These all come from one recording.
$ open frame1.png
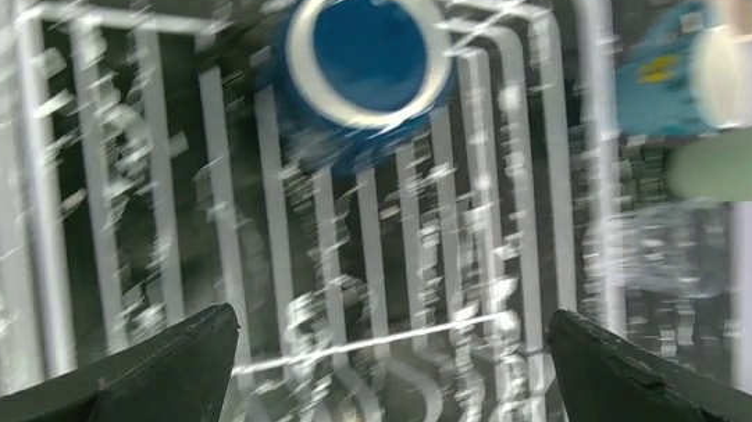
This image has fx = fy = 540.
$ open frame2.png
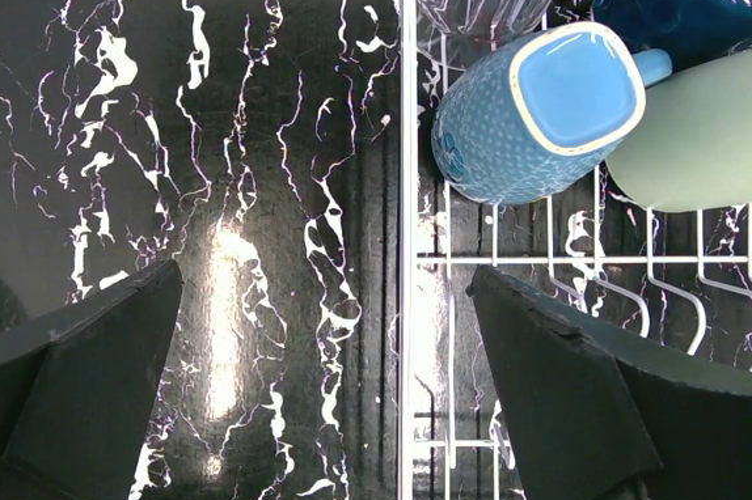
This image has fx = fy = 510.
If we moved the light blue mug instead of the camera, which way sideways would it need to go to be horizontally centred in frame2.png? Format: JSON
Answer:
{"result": "left"}
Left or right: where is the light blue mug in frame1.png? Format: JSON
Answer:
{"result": "right"}
